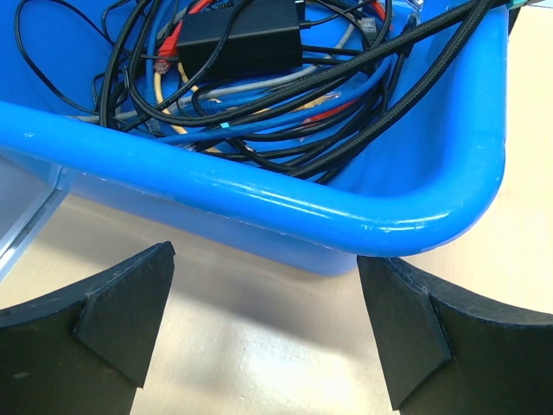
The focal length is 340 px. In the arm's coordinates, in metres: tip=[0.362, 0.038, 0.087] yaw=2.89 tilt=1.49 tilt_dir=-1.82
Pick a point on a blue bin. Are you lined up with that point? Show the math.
Blue bin: pixel (346, 207)
Where the gripper would land if lowered vertically: (265, 249)
Error right in the picture ≈ 0.028 m
Error up in the picture ≈ -0.017 m, ignoring height (the point only appears above the landing spot because of the viewpoint)
Picture right, in the arm's axes = (cos(yaw), sin(yaw)) = (cos(2.89), sin(2.89)) = (-0.969, 0.249)
Picture up, in the arm's axes = (-sin(yaw), cos(yaw)) = (-0.249, -0.969)
Move = error right × picture right + error up × picture up = 0.028 × (-0.969, 0.249) + (-0.017) × (-0.249, -0.969) = (-0.023, 0.023) m
Goal = tip + move = (0.362, 0.038) + (-0.023, 0.023) = (0.339, 0.061) m
Length of the move = √((-0.023)² + 0.023²) = 0.033 m
Lined up (within 0.02 m)? 0.033 ≥ 0.02, so no
